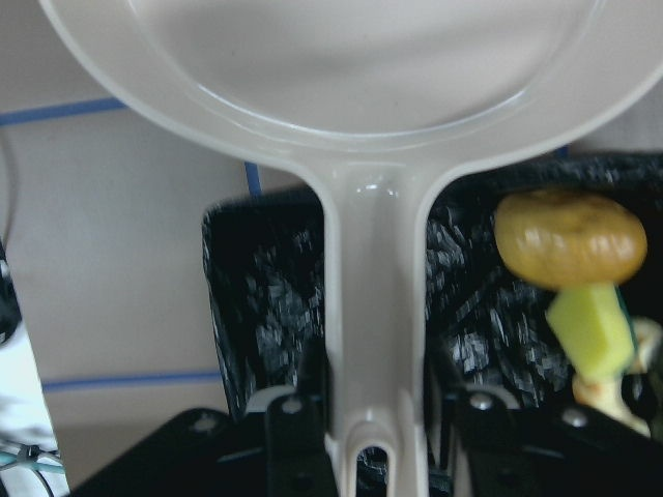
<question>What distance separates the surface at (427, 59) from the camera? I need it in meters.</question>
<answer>0.199m</answer>
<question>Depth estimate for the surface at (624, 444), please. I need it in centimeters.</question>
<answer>9.4cm</answer>
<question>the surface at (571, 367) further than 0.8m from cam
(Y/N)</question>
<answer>N</answer>
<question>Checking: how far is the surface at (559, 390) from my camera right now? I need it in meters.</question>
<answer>0.361m</answer>
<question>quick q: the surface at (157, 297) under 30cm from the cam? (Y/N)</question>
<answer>N</answer>
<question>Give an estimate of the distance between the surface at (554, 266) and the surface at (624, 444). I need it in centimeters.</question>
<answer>23.4cm</answer>
